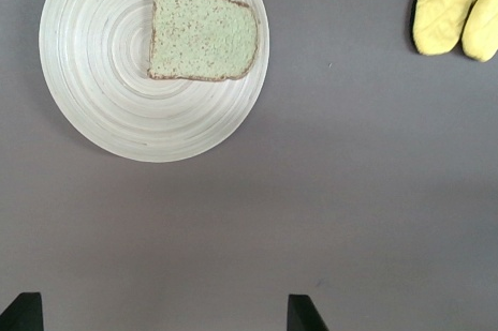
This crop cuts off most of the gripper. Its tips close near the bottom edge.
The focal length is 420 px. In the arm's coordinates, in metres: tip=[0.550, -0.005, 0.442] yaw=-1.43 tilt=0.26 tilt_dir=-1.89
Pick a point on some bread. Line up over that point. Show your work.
Bread: at (203, 33)
Going straight down, the gripper lands at: (110, 149)
Error right in the image: about 0.129 m
Error up in the image: about 0.149 m
Image right, in the arm's axes = (cos(yaw), sin(yaw)) = (cos(-1.43), sin(-1.43)) = (0.140, -0.990)
Image up, in the arm's axes = (-sin(yaw), cos(yaw)) = (0.990, 0.140)
Move = error right * image right + error up * image up = 0.129 * (0.140, -0.990) + 0.149 * (0.990, 0.140) = (0.166, -0.107) m
Target = tip + move = (0.550, -0.005) + (0.166, -0.107) = (0.716, -0.112) m
Length of the move = sqrt(0.166^2 + (-0.107)^2) = 0.197 m
Already lined up (within 0.02 m)? 0.197 >= 0.02, so no
